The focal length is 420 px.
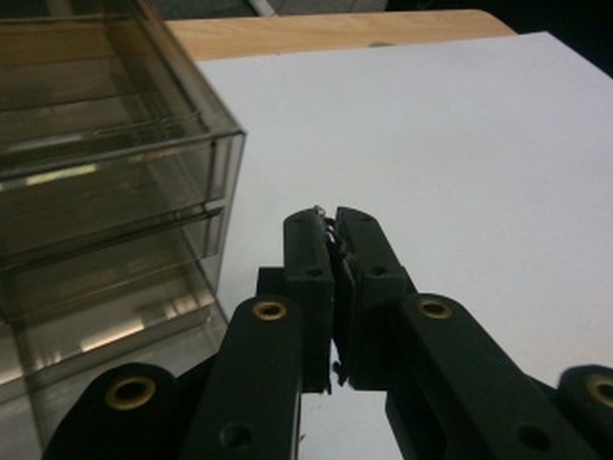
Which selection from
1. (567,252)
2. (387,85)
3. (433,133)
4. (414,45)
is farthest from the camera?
(414,45)

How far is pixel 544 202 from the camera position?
12.78 inches

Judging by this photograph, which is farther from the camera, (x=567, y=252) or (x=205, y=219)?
(x=567, y=252)

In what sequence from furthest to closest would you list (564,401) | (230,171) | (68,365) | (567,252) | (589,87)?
(589,87)
(567,252)
(68,365)
(230,171)
(564,401)

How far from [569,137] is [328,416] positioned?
1.171 ft

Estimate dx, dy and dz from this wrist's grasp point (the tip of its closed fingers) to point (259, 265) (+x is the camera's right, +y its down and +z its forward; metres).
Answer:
(-0.030, 0.012, 0.111)

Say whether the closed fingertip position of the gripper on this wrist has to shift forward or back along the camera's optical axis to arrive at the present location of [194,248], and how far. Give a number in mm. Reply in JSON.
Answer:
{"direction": "forward", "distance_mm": 50}

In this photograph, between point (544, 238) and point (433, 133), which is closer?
point (544, 238)

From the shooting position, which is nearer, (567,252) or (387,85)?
(567,252)

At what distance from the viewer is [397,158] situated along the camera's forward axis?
311mm

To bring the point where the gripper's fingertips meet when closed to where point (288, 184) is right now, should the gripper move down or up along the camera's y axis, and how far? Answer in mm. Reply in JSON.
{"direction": "up", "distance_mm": 36}

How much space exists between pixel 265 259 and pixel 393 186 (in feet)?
0.372

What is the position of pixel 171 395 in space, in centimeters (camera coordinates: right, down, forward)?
(-1.9, 2.3, 5.7)

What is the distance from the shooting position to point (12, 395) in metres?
0.157

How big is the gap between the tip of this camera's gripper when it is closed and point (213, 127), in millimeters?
52

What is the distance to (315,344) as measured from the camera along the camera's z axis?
8.0 centimetres

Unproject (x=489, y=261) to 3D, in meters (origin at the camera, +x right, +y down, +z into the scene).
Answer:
(0.116, 0.020, 0.271)

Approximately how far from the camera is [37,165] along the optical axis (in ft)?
0.338

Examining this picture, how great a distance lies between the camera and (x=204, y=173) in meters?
0.134

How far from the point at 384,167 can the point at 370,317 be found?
0.763 ft

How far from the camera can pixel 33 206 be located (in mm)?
109

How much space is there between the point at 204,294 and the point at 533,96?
0.394 m

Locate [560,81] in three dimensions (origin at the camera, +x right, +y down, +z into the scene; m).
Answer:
(0.277, -0.162, 0.465)

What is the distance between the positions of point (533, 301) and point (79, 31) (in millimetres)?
291

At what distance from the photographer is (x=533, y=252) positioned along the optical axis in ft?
0.943

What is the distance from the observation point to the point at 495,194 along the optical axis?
314 millimetres

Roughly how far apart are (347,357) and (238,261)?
0.146 m
